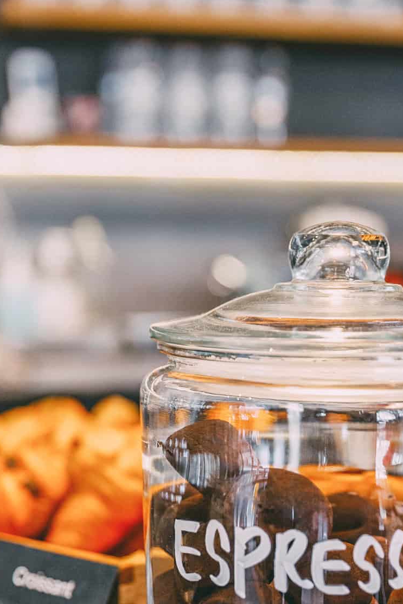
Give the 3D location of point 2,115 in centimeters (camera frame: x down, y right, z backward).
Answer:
(-53, -57, -295)

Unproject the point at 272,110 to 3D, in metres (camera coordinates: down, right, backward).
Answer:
(-0.56, 0.21, -2.98)

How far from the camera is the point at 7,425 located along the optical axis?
3.45 ft

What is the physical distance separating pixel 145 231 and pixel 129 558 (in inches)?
107

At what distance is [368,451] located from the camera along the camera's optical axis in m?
0.56

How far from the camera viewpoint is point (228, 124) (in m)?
2.92

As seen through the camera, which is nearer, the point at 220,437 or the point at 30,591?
the point at 220,437

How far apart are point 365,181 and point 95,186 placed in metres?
0.88

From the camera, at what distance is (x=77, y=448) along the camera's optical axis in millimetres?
949

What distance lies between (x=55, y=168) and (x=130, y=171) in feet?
0.73

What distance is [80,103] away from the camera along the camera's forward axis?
9.69 ft

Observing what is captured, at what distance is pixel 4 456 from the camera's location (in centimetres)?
91

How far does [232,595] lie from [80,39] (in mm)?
2854

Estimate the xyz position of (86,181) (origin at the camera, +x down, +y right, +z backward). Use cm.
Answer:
(-39, -37, -329)

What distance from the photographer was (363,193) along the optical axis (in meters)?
3.40

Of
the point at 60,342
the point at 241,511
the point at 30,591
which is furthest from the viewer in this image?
the point at 60,342

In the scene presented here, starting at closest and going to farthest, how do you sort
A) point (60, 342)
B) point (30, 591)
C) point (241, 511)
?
point (241, 511)
point (30, 591)
point (60, 342)

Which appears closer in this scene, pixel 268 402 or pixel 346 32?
pixel 268 402

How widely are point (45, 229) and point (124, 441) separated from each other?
2.46m

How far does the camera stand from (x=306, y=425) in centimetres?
57

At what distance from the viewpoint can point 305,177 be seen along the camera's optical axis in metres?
3.16

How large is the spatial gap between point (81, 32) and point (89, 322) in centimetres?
89

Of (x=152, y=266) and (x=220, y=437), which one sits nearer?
(x=220, y=437)
